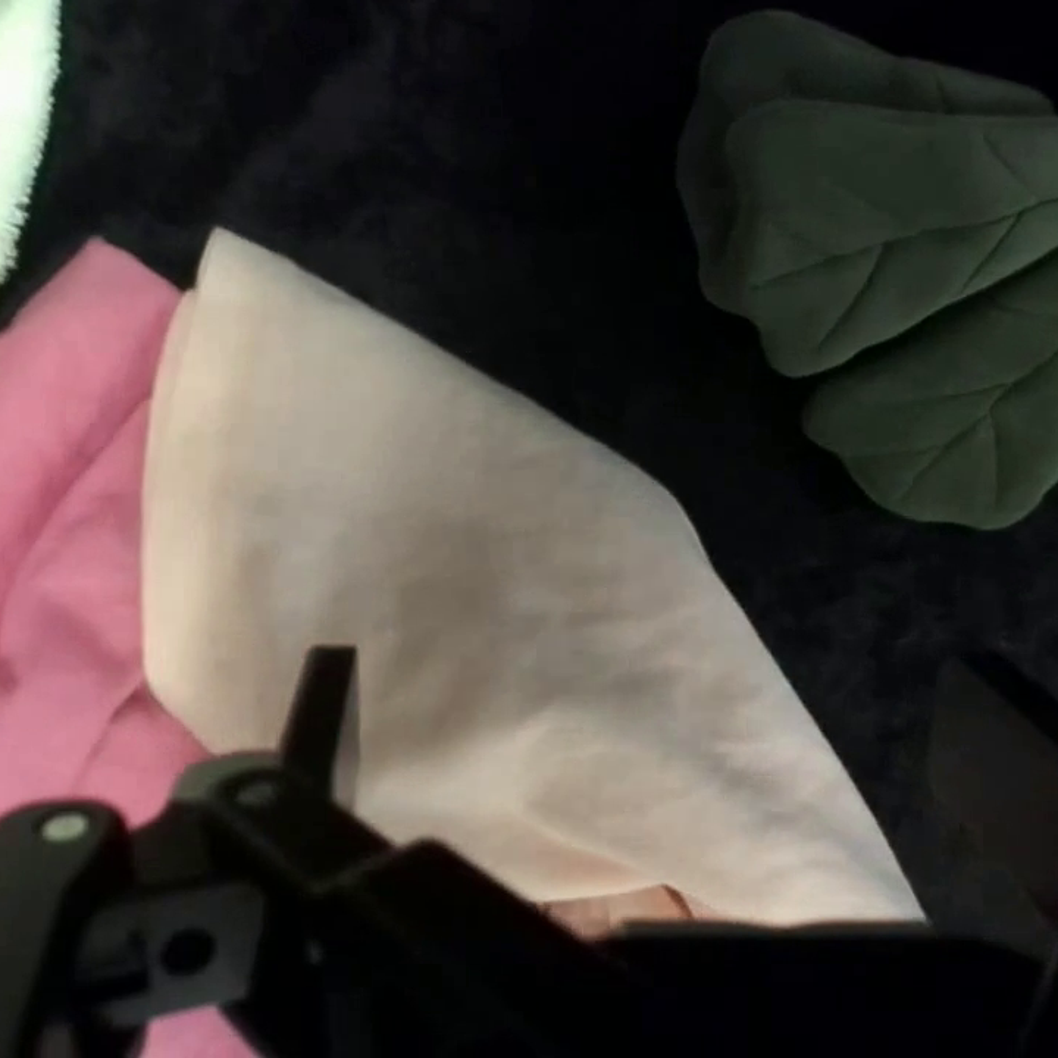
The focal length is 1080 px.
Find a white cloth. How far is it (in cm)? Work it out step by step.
Position in the image: (387, 512)
Edge pixels: (151, 449), (901, 875)
Apparent span = sqrt((901 - 151)**2 + (875 - 449)**2) = 863 px
Real span ~ 19.8 cm
Distance from the camera = focal length * real span / apparent span = 1080 * 19.8 / 863 = 24.8 cm
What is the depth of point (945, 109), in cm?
23.2
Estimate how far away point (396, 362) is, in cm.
23.7
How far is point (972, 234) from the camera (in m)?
0.229
